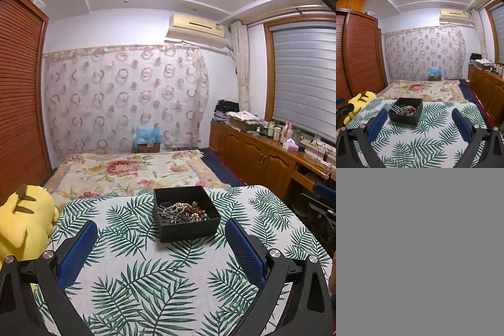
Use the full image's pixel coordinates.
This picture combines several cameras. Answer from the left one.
**Question:** Check the photo: how much farther is the flat floral blanket at <133, 170> than the woven-looking white cloth at <135, 257>?
**Answer:** ~0.95 metres

**Question:** Check the photo: how much farther is the spot at pixel <235, 94> than the spot at pixel <119, 162>?
**Answer:** ~0.85 metres

**Question:** Check the photo: how much farther is the spot at pixel <273, 173> than the spot at pixel <229, 260>?
**Answer:** ~1.02 metres

